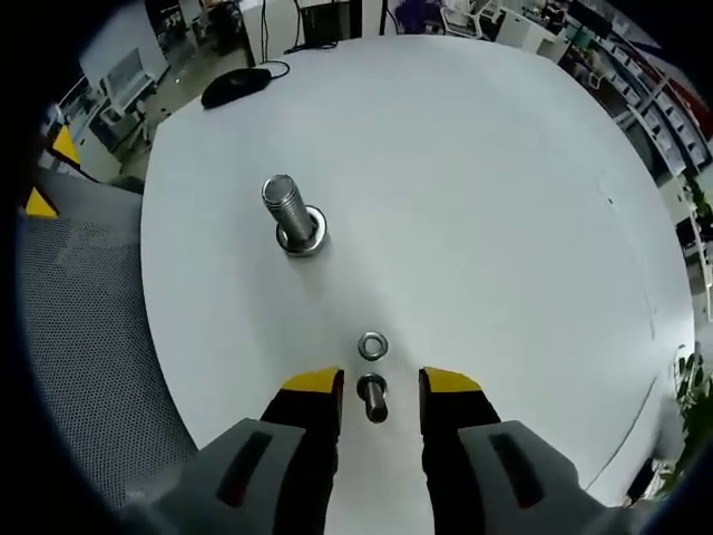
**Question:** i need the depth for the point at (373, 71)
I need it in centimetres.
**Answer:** 24.3

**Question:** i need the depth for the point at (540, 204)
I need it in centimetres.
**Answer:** 19.0

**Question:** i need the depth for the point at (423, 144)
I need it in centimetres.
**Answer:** 20.2

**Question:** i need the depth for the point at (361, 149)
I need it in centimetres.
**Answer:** 19.7

